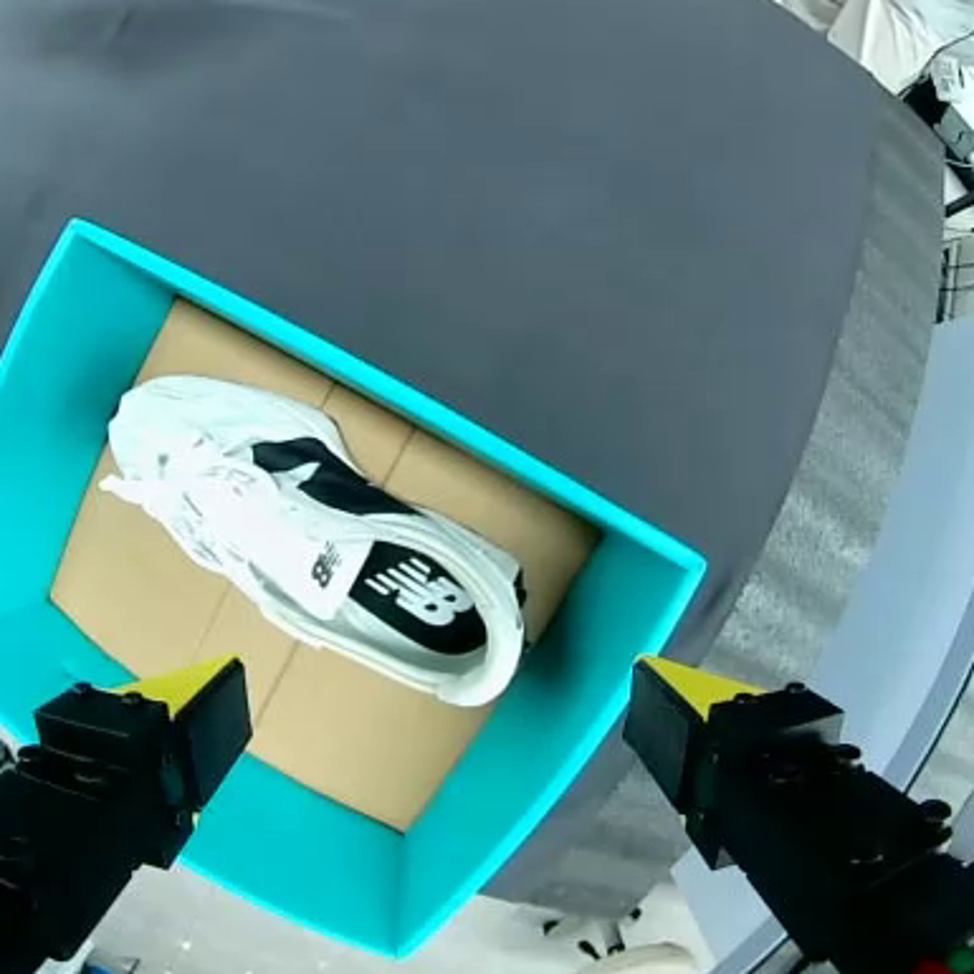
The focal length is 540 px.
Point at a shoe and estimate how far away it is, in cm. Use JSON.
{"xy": [246, 474], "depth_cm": 26.2}
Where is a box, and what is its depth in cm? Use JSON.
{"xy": [375, 886], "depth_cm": 27.7}
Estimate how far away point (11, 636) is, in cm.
28.9
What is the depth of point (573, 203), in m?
0.360
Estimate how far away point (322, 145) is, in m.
0.361
